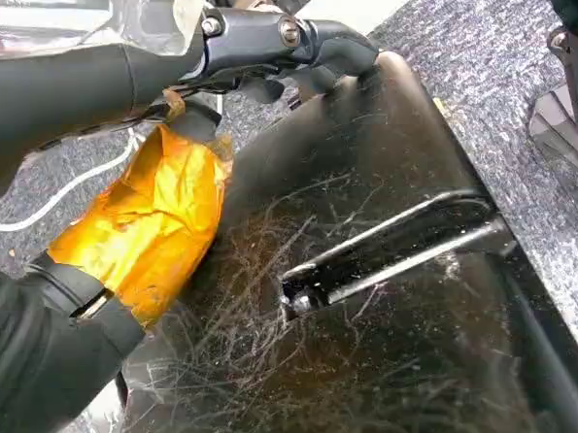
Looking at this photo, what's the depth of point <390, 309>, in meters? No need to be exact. 0.06 m.
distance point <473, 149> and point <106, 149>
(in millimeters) 502 mm.
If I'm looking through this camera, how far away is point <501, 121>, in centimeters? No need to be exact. 45 cm.
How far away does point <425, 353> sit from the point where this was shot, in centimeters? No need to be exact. 5 cm.
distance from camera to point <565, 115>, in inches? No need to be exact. 17 in.
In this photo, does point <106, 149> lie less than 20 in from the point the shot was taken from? No.
